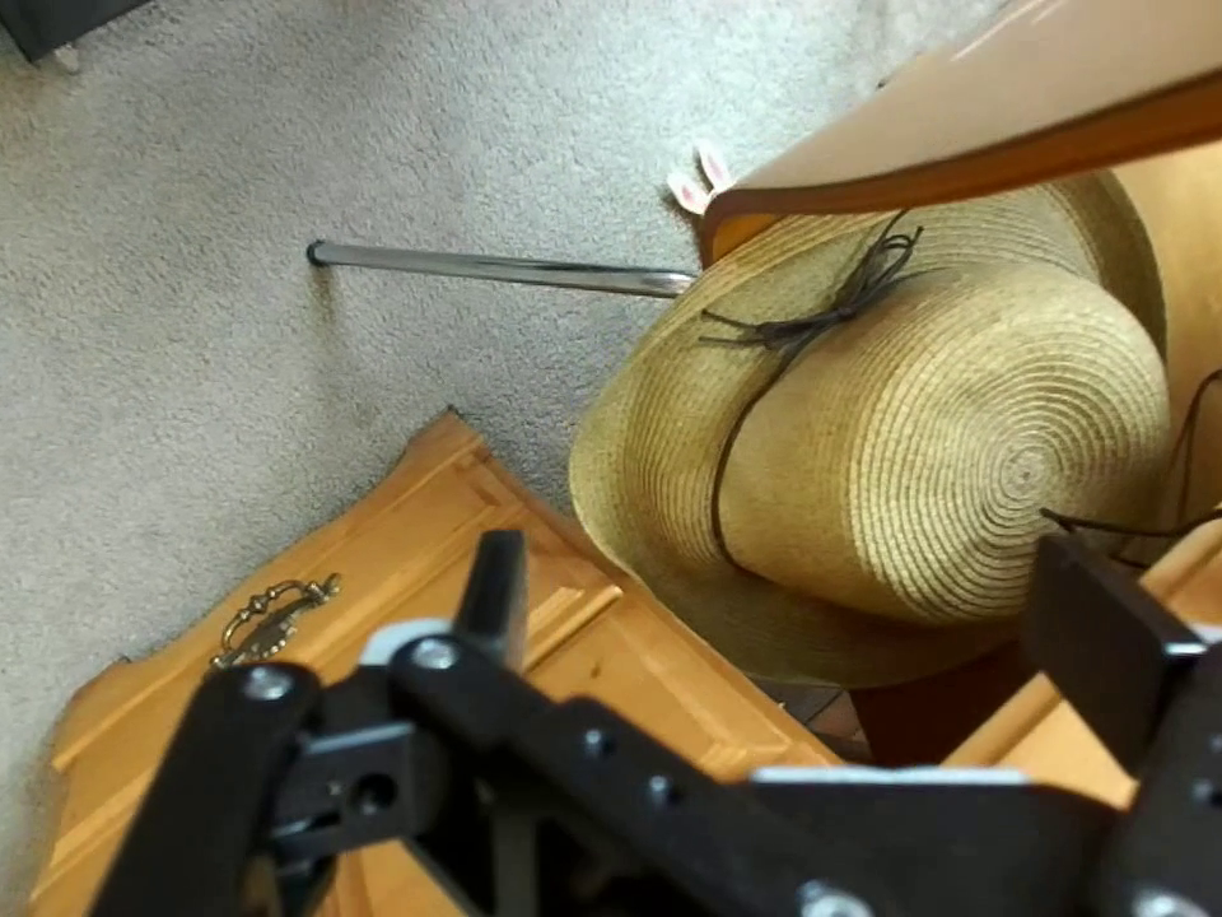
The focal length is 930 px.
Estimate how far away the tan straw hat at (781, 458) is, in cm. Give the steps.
Physical size ≈ 26.7 cm
Edge pixels: (572, 488), (1166, 404)
Size in the image = sqrt((1166 - 572)^2 + (488 - 404)^2) = 600 px
Distance from the camera = focal length * physical size / size in the image = 930 * 26.7 / 600 = 41.4 cm
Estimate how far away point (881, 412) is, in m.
0.37
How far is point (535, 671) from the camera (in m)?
0.41
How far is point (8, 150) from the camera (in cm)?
65.1
